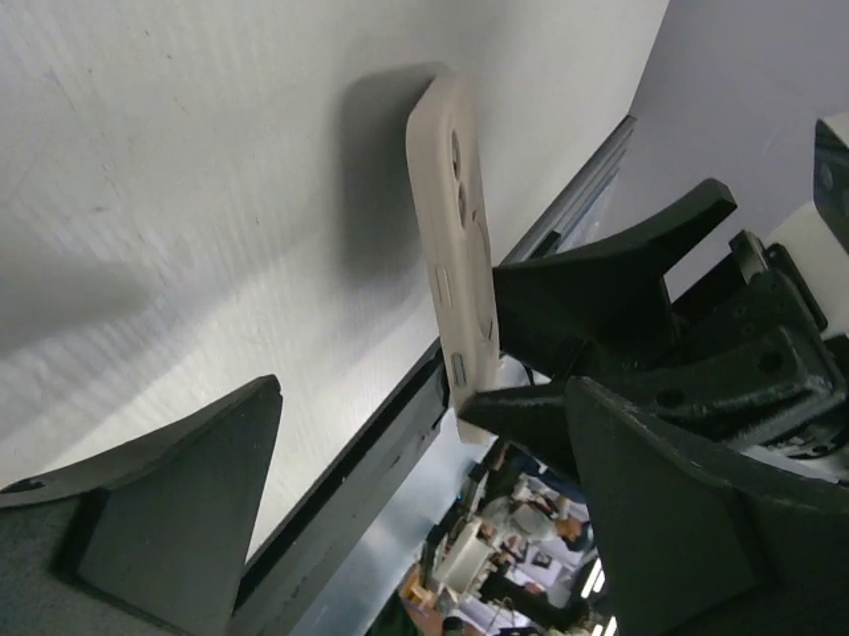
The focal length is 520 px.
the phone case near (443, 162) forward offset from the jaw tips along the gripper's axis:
61 millimetres
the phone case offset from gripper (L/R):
right 7 millimetres
